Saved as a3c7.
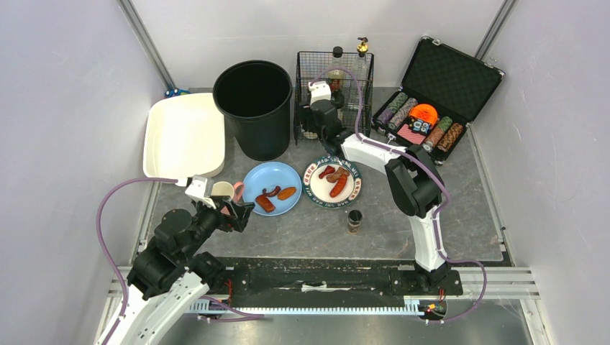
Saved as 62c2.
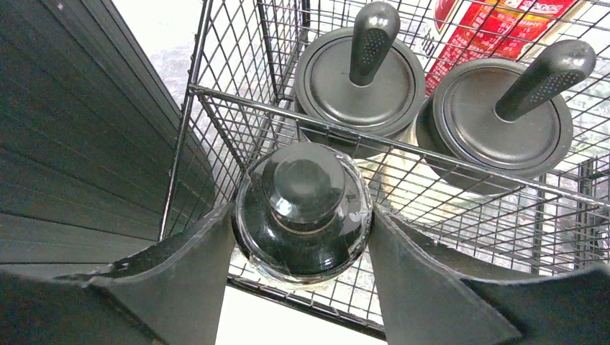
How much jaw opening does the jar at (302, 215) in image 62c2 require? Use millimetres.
Close to 53 mm.
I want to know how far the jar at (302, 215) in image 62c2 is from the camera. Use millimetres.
Around 94 mm.
